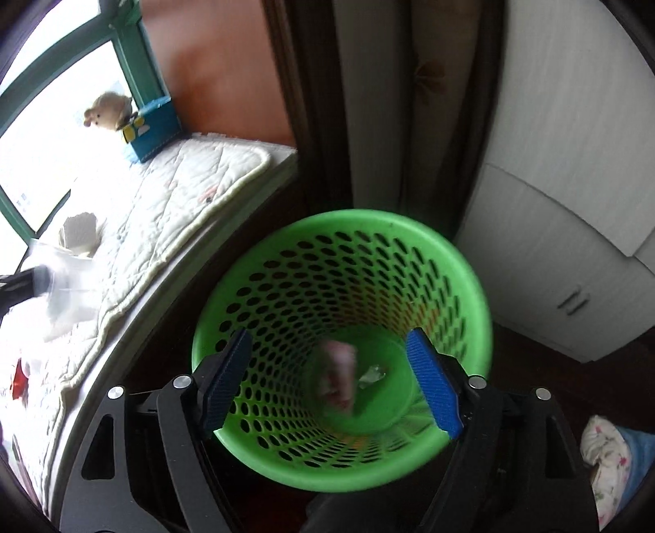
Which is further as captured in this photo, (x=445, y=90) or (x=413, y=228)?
(x=445, y=90)

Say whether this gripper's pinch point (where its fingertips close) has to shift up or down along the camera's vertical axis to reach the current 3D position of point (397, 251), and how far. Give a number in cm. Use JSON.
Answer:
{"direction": "up", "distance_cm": 5.1}

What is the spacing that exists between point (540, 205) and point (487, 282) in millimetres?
267

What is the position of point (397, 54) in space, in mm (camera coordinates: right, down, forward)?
(128, -394, 340)

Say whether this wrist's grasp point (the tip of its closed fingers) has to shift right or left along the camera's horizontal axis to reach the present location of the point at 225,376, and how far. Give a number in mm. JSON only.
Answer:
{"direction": "left", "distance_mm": 39}

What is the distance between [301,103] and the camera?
23.0cm

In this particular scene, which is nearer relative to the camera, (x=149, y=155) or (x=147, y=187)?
(x=147, y=187)

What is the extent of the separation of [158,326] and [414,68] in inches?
22.14

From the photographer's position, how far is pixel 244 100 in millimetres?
249

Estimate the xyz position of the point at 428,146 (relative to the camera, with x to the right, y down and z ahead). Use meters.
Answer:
(0.219, -0.263, 0.488)

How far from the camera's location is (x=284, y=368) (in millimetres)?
342

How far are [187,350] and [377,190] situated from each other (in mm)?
457

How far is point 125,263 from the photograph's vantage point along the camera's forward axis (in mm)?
210

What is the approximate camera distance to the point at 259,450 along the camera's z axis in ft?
0.498

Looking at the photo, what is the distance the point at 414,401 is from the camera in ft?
1.056

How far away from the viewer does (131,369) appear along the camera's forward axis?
0.181m

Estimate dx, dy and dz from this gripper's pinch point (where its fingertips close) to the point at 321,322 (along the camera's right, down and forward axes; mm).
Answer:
(-14, 56, 268)

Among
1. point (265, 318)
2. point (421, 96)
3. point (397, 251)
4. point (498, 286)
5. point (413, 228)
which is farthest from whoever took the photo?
point (498, 286)

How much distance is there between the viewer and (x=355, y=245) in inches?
11.76

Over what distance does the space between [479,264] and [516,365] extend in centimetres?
37.1

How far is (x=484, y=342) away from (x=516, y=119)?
0.328 meters

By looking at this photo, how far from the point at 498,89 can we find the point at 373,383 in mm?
494

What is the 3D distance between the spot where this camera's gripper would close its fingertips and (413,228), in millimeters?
157

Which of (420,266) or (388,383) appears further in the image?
(388,383)

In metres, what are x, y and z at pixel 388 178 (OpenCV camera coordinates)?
(0.138, -0.201, 0.555)

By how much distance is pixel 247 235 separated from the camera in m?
0.272

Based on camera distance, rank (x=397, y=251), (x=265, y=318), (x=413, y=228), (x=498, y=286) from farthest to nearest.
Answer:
(x=498, y=286), (x=265, y=318), (x=397, y=251), (x=413, y=228)
